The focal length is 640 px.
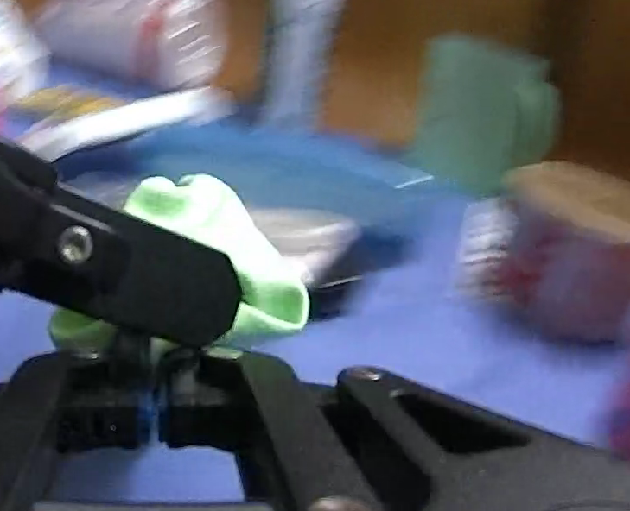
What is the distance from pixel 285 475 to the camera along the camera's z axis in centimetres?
6.6

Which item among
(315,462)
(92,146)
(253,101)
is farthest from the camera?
(253,101)

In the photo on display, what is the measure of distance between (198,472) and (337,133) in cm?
37.4

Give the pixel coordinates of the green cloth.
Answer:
(219,223)

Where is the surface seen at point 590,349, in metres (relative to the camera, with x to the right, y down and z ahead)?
(0.129, 0.045, 0.276)

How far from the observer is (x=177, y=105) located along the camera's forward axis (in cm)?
33.0

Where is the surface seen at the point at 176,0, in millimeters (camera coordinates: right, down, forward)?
(-109, -211, 495)

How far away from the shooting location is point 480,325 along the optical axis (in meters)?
0.28

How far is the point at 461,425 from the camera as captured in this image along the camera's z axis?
82 millimetres

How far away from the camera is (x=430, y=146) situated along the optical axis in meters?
0.45

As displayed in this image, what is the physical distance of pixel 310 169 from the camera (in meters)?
0.30

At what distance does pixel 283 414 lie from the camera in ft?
0.26

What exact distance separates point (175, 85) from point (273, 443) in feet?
1.54

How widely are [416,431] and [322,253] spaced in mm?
187

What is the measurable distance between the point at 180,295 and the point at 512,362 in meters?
0.19

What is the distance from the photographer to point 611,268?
265 millimetres

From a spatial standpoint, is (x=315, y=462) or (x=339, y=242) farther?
(x=339, y=242)
